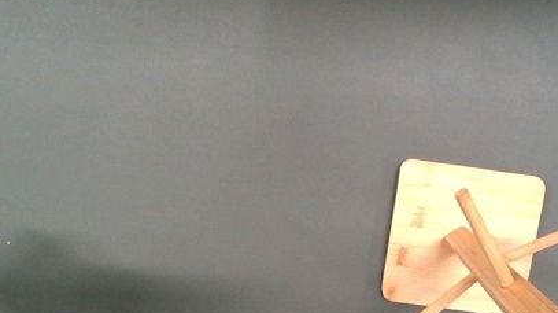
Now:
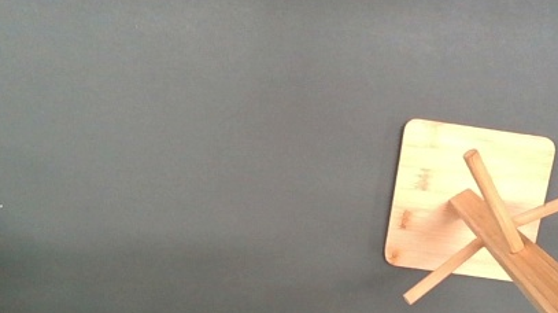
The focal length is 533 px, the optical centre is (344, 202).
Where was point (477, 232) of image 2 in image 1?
[471, 268]
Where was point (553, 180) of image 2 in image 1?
[544, 217]
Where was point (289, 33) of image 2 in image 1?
[291, 78]
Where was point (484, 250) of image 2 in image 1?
[477, 285]
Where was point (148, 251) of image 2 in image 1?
[151, 287]
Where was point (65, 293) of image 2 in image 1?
out of view
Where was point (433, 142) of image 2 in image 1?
[428, 181]
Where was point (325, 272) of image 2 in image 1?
[324, 307]
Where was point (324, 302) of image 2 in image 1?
out of view
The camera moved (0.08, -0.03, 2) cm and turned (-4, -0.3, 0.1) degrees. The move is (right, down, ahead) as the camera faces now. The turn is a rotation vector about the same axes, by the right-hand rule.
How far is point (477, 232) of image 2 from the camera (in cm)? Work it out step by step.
Same point in image 1: (471, 268)
Lens distortion: small
Without the rotation = (471, 268) rotated by (4, 0.3, -0.1) degrees = (473, 230)
Disparity in x = 473 − 477 = -4 px, too small to triangulate
Depth by eye ≈ 45.1 cm
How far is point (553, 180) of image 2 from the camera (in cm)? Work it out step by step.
Same point in image 1: (544, 217)
Lens distortion: small
Without the rotation = (544, 217) rotated by (4, 0.3, -0.1) degrees = (547, 179)
Disparity in x = 547 − 553 = -6 px, too small to triangulate
Depth by eye ≈ 57.2 cm
